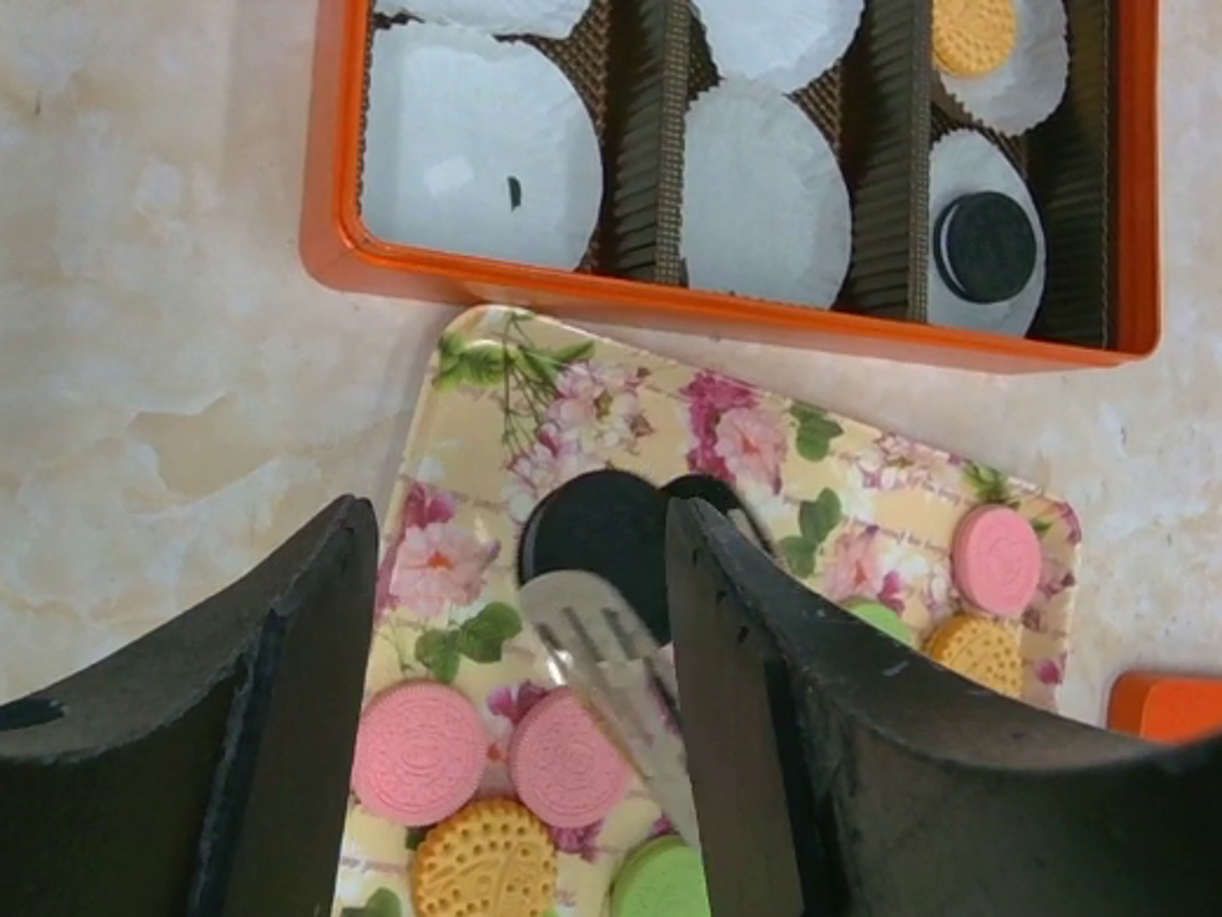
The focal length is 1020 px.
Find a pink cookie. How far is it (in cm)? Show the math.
Position in the image: (423, 739)
Edge pixels: (410, 826), (430, 682)
Size in the image = sqrt((430 - 410)**2 + (826 - 682)**2) = 145 px
Actual size ~ 4.5 cm
Depth = focal length * actual size / size in the image = 1020 * 4.5 / 145 = 31.7 cm
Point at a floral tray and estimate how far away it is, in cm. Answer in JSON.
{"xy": [554, 404], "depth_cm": 35.0}
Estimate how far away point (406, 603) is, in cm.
32.6
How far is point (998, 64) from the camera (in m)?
0.43
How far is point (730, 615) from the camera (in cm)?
10.1
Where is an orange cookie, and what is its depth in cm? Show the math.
Position in the image: (484, 866)
Edge pixels: (411, 874), (554, 874)
Size in the image = 554 - 411 = 143 px
Actual size ~ 4.7 cm
Depth = focal length * actual size / size in the image = 1020 * 4.7 / 143 = 33.5 cm
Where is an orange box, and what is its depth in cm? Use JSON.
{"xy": [360, 263], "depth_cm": 28.8}
